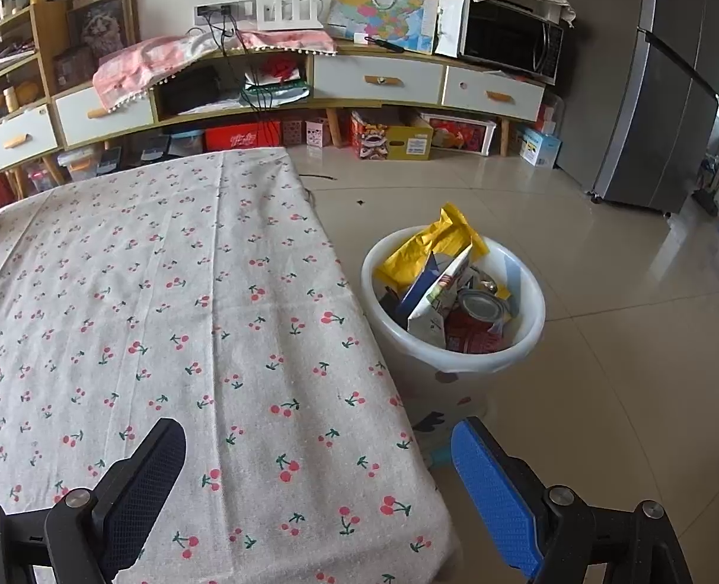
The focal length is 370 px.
[request] Which is farther out, the yellow wrapper @ 434,245 or the spot at pixel 255,146?
[reply] the spot at pixel 255,146
[request] For the white bin @ 453,307 and the spot at pixel 610,305, which is farther from the camera?
[reply] the spot at pixel 610,305
[request] In three-dimensional space, how far apart are the white bin @ 453,307 and the spot at pixel 336,175?
[reply] 92.5 cm
[request] what depth is the spot at pixel 605,327 at
[reply] 78.7 cm
